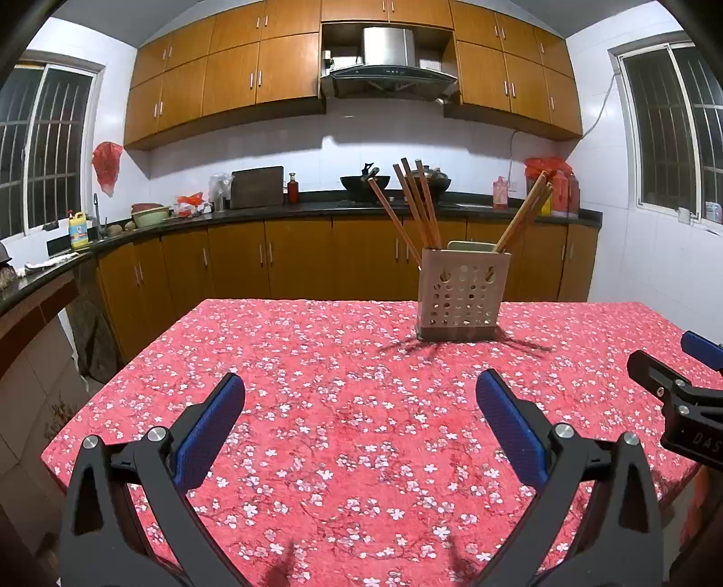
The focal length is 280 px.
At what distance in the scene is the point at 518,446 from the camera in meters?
0.071

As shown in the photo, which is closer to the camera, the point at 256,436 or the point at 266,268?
the point at 256,436

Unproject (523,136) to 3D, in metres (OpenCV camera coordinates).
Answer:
(1.362, -1.312, 1.771)

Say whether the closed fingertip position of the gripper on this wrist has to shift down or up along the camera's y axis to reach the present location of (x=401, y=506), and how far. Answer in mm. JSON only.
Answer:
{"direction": "down", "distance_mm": 131}

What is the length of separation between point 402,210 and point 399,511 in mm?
1438

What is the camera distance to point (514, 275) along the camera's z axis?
1.580 m

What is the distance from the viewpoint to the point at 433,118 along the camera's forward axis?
5.760ft

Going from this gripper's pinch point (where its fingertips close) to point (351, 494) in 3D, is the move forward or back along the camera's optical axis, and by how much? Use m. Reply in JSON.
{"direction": "forward", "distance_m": 0.050}

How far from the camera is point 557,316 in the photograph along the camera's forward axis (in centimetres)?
47.8

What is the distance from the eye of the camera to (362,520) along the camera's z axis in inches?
6.19

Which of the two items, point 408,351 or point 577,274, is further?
point 577,274

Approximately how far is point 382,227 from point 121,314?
1.534m

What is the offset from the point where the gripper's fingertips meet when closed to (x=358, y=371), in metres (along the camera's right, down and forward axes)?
(-0.003, 0.065, 0.216)

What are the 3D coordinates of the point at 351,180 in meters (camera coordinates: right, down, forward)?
(-0.056, -0.677, 1.587)

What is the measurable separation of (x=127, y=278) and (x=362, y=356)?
1510 mm

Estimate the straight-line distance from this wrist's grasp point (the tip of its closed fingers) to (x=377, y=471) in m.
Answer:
0.139

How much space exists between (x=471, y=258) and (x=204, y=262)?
1.590 meters

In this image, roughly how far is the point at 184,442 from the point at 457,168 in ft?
7.275

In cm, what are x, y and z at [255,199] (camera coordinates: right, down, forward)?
(-76.7, -68.8, 186.5)

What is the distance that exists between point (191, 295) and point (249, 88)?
1.402 meters

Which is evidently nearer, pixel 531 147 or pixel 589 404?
pixel 589 404

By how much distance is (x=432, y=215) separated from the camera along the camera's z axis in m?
0.330

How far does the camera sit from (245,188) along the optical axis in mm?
1838

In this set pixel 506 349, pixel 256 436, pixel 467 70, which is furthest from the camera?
pixel 467 70

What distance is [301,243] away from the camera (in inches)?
58.48

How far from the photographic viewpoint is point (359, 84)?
1436 millimetres

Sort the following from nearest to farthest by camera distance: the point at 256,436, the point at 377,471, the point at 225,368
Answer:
the point at 377,471 → the point at 256,436 → the point at 225,368
